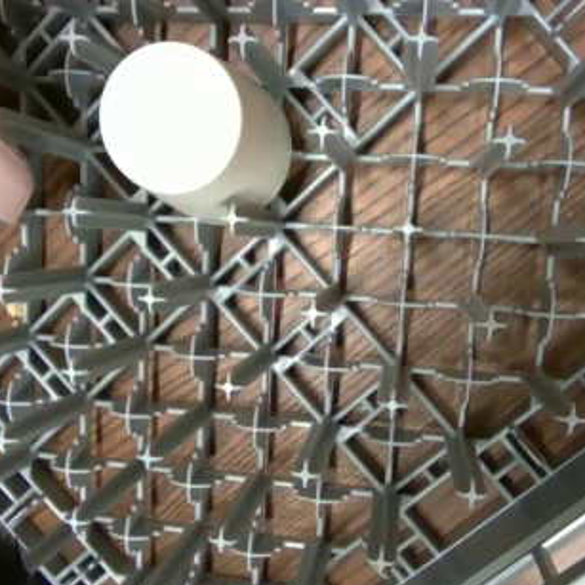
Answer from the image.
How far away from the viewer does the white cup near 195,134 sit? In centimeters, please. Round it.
24cm

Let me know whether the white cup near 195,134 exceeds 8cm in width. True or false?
false

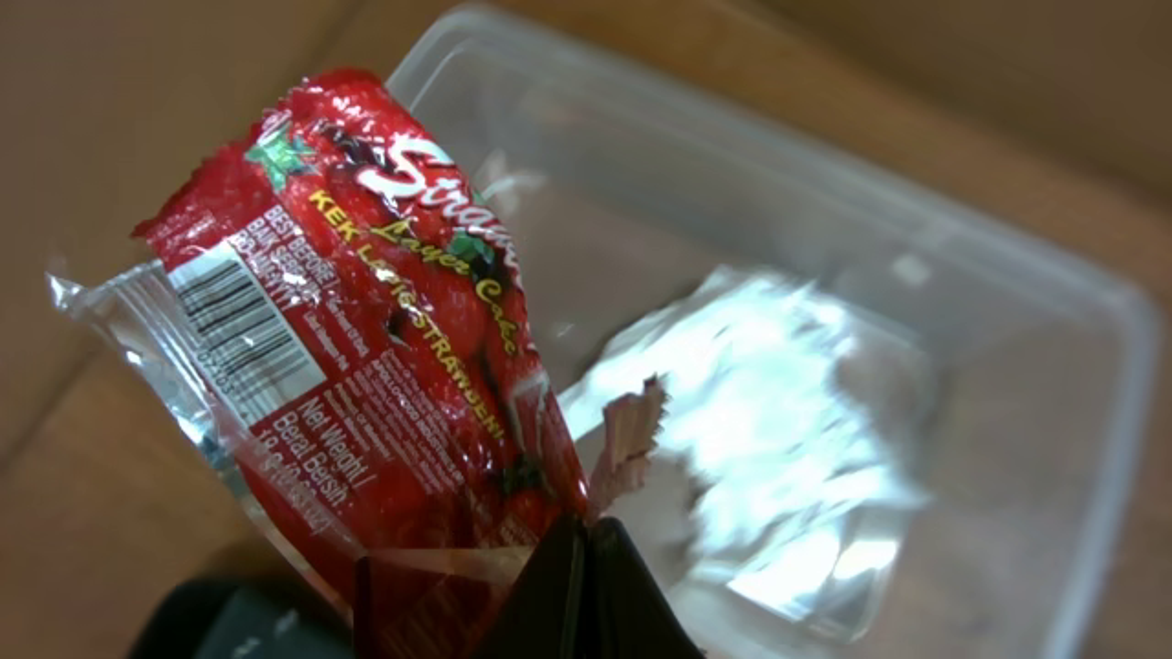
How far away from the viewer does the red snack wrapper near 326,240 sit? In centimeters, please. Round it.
12cm

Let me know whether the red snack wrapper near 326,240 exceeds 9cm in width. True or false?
false

